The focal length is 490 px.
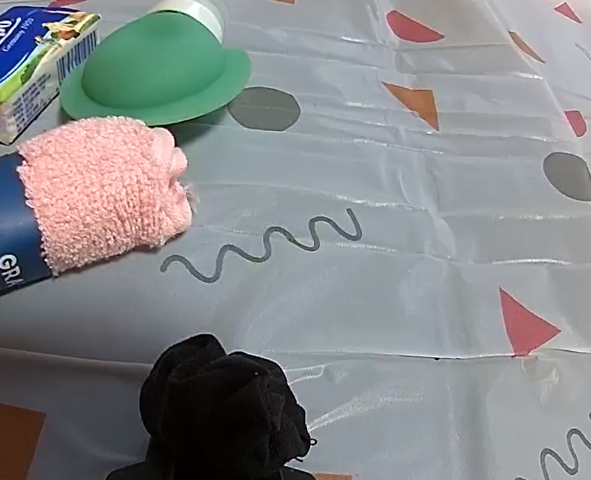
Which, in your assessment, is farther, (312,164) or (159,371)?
(312,164)

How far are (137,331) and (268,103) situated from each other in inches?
4.56

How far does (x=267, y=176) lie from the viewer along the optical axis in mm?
178

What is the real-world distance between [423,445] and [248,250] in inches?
3.20

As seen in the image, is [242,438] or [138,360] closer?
[242,438]

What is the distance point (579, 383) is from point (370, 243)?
0.093 m

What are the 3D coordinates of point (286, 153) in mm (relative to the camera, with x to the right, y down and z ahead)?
(-3, -33, 186)

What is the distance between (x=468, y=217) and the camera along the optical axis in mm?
180

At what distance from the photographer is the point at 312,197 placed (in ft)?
0.574

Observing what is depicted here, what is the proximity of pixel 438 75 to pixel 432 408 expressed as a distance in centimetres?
17.1

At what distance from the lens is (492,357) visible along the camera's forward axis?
0.146 metres

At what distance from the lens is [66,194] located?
0.394 feet

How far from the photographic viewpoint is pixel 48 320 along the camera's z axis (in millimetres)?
129

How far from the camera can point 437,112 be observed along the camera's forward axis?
217 millimetres

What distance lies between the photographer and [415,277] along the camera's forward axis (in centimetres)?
16.0

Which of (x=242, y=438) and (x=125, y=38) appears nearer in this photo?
(x=242, y=438)

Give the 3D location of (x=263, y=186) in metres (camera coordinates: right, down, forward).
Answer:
(-0.011, -0.019, 0.174)

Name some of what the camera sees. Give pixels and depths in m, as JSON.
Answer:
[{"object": "black sock ball", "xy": [223, 408], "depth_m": 0.088}, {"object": "patterned tablecloth", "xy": [448, 227], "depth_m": 0.176}]
